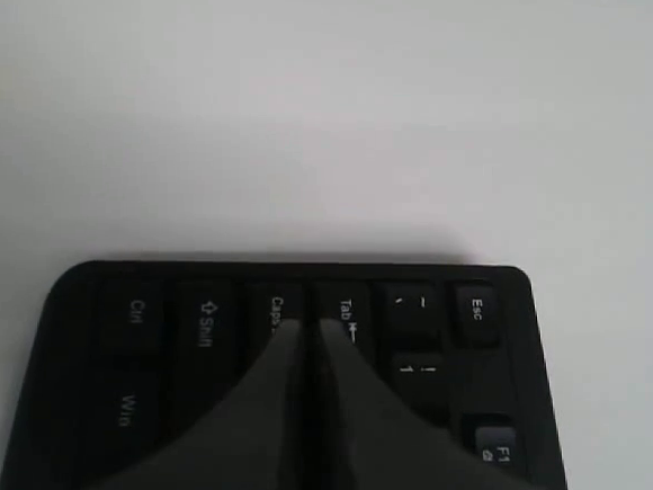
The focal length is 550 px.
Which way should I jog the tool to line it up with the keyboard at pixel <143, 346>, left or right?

Left.

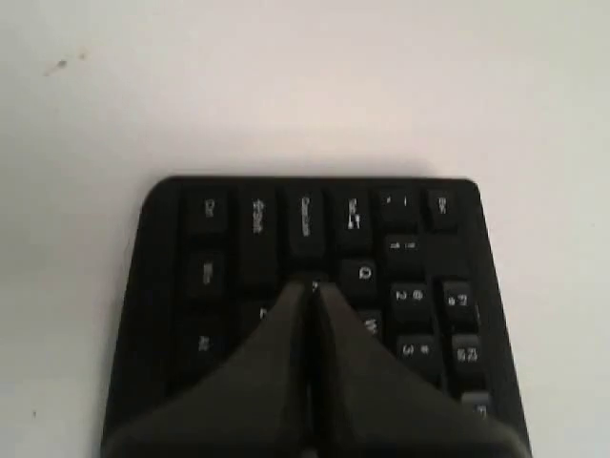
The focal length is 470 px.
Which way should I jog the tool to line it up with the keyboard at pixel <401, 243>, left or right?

Right.

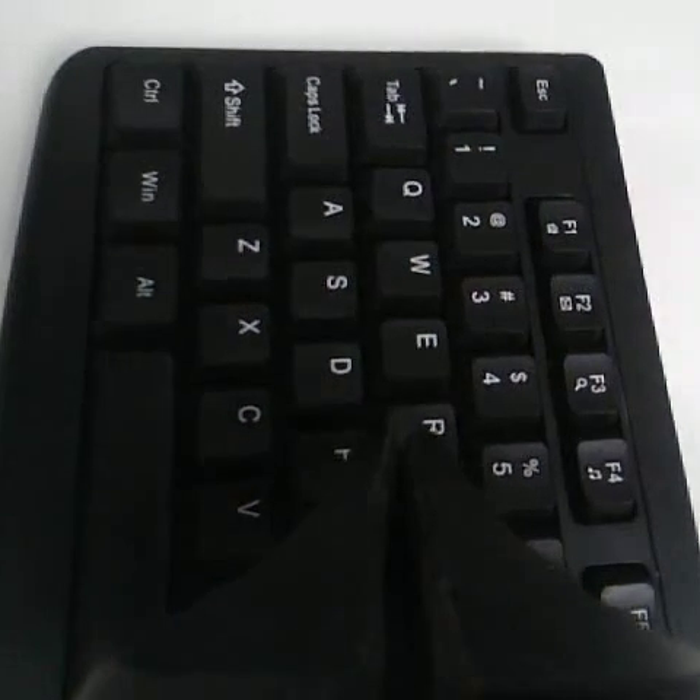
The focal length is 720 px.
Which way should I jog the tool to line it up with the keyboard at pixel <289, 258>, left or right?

Left.

